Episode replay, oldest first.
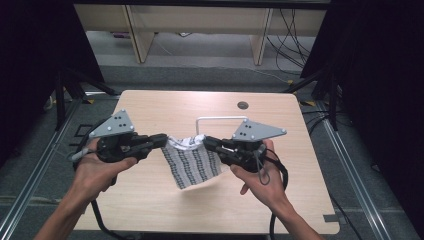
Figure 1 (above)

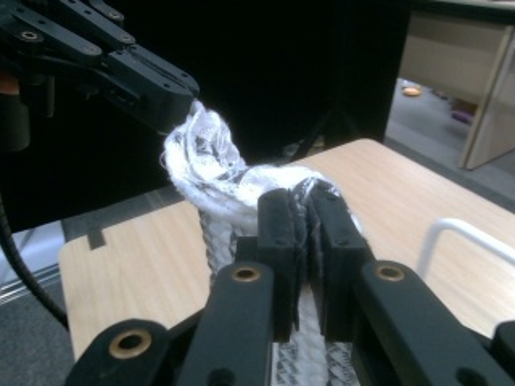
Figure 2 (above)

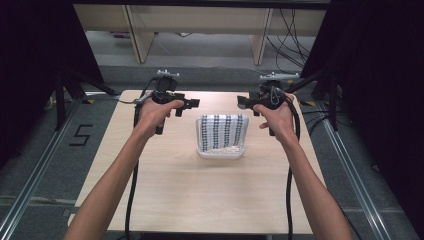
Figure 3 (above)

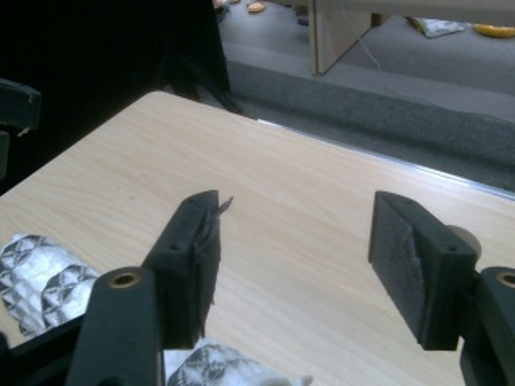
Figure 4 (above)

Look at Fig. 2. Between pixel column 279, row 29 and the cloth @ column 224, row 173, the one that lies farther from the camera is pixel column 279, row 29.
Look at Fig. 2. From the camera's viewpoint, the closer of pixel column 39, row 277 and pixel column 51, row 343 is pixel column 51, row 343.
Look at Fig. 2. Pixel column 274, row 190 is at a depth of 4.3 inches.
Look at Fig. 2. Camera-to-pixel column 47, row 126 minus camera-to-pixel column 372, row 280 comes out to 39.8 inches.
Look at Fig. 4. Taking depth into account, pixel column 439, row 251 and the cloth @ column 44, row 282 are 5.8 inches apart.
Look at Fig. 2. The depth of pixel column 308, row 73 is 57.7 inches.
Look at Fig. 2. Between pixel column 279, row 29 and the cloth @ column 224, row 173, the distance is 52.4 inches.
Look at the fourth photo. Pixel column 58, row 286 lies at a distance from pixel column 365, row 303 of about 10.1 inches.
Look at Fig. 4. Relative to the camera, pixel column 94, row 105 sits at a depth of 52.0 inches.
